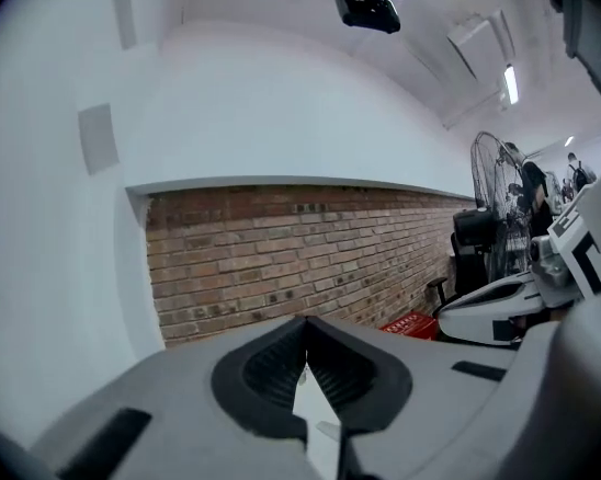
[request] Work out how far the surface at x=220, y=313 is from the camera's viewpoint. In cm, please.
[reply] 63.4
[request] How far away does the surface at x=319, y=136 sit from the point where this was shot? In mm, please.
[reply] 802
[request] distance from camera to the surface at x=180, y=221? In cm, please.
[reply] 63.0
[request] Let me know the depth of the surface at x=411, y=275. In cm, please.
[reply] 111.7
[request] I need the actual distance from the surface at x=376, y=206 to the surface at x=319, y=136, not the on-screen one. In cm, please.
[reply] 61.2
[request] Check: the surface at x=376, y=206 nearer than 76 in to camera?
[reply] yes
